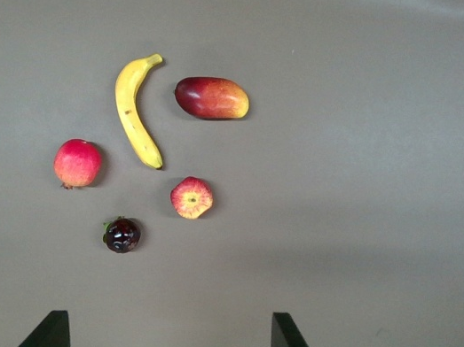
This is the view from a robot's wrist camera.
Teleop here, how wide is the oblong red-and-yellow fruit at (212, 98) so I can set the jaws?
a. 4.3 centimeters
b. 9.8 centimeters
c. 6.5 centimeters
c. 6.5 centimeters

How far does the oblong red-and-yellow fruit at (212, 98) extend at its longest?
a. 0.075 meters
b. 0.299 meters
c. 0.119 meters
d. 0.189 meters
c. 0.119 meters

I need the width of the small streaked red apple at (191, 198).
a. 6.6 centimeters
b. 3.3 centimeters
a. 6.6 centimeters

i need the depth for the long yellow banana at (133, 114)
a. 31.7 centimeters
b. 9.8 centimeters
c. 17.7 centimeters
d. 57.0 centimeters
d. 57.0 centimeters

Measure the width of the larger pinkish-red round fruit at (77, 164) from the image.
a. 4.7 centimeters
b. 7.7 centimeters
b. 7.7 centimeters

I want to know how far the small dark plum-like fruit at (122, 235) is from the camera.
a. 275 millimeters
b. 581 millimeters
b. 581 millimeters

